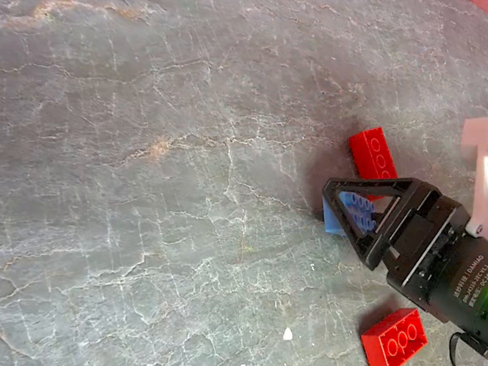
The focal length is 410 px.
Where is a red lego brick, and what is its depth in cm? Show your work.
Location: (393, 338)
Edges: (381, 320), (408, 359)
Apparent span = √((408 - 381)² + (359 - 320)²) = 47 px
Real span ≈ 4.4 cm
Depth = focal length × real span / apparent span = 410 × 4.4 / 47 = 38.4 cm
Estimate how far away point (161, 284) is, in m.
0.274
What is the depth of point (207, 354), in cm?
28.1
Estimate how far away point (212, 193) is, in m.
0.312
